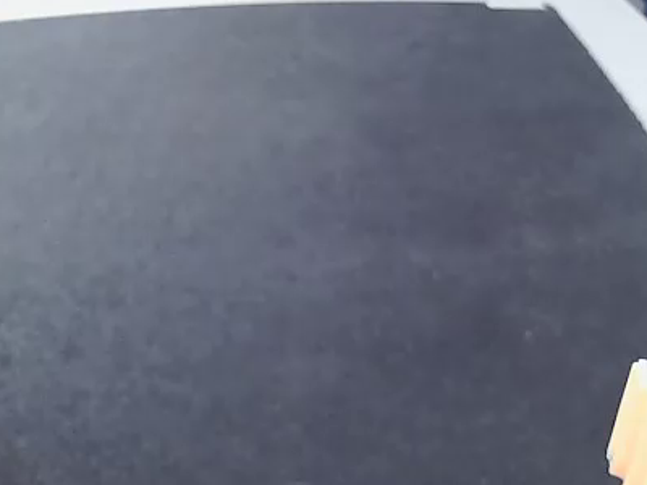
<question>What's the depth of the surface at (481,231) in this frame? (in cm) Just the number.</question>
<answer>52.2</answer>
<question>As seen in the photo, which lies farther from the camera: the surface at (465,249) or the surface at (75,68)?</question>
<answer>surface at (75,68)</answer>
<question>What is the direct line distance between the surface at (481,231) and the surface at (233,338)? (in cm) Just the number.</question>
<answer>17.1</answer>
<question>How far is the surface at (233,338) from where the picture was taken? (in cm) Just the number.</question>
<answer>43.6</answer>
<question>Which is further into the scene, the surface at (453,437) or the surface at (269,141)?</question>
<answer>surface at (269,141)</answer>
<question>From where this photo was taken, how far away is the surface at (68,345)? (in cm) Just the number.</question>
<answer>43.3</answer>
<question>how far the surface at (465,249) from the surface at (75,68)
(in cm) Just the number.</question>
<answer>45.9</answer>
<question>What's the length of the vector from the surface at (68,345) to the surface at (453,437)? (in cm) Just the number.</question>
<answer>19.7</answer>
